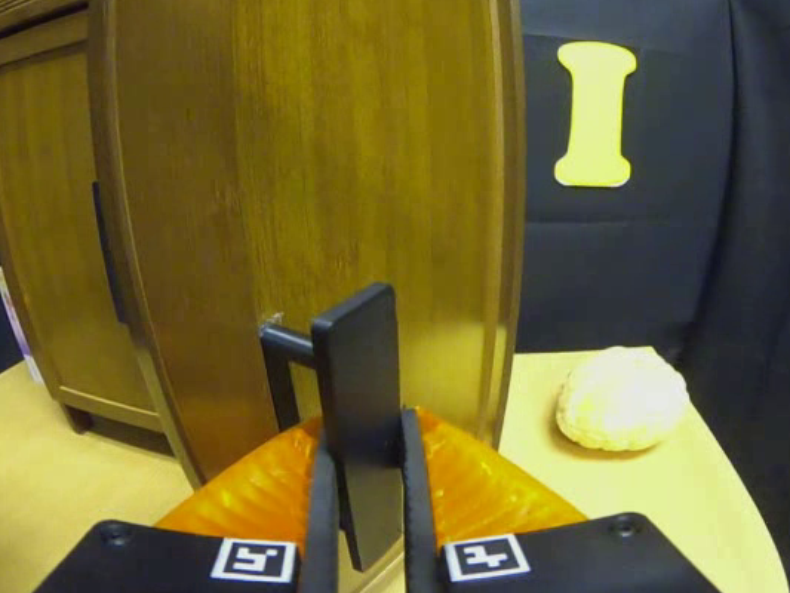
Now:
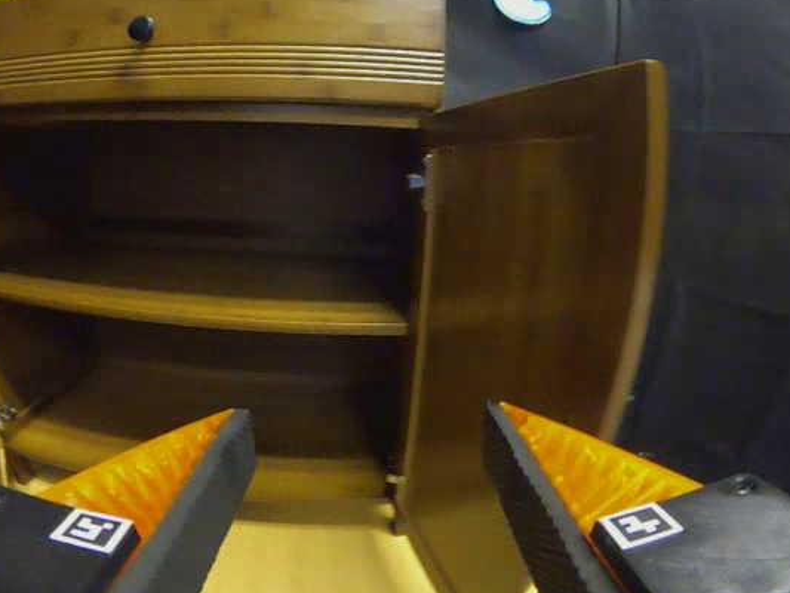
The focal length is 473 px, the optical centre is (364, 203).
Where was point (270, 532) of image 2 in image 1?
hidden
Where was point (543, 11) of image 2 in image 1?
out of view
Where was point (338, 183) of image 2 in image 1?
hidden
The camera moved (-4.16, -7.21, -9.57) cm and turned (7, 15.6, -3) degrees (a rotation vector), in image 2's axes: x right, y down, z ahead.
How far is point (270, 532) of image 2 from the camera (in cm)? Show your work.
Match in image 1: hidden, so can't triangulate
Estimated depth ≈ 48.9 cm
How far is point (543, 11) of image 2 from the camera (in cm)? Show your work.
Match in image 1: out of view, so can't triangulate
Estimated depth ≈ 101.0 cm
